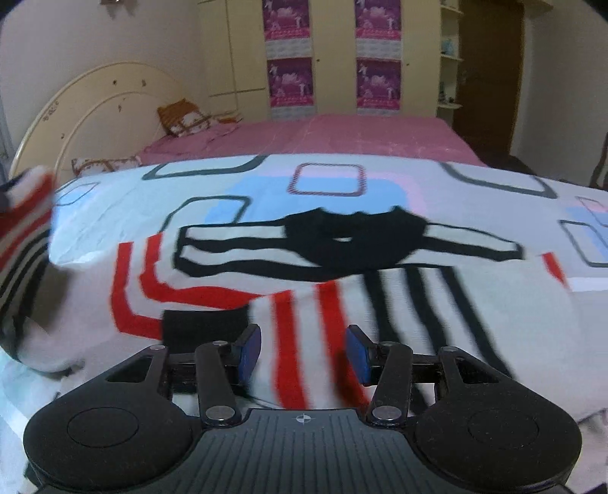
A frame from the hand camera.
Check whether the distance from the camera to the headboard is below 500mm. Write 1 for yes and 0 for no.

0

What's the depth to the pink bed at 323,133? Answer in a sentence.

The pink bed at 323,133 sits 1392mm from the camera.

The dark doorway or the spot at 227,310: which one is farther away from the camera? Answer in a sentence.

Seen from the camera, of the dark doorway and the spot at 227,310 the further one is the dark doorway.

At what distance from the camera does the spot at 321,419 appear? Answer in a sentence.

From the lens, the spot at 321,419 is about 56mm away.

